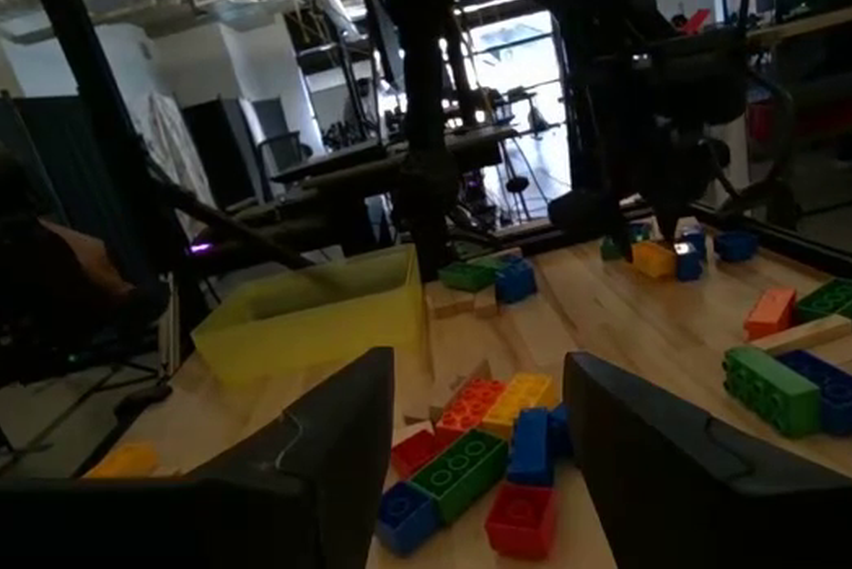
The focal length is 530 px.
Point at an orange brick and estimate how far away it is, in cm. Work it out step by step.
Location: (768, 321)
Opposite edges: (750, 314), (790, 314)
Size in the image = 790 − 750 = 40 px
True size ≈ 2.9 cm
Distance = focal length × true size / size in the image = 530 × 2.9 / 40 = 38.4 cm
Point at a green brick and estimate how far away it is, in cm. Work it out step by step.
Location: (465, 471)
Opposite edges: (446, 449), (482, 493)
Size in the image = √((482 − 446)² + (493 − 449)²) = 57 px
True size ≈ 3.7 cm
Distance = focal length × true size / size in the image = 530 × 3.7 / 57 = 34.4 cm
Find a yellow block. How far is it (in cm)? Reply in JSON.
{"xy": [530, 392], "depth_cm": 40.3}
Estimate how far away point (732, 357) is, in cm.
36.2
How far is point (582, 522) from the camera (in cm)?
30.2
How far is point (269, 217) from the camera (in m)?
1.217
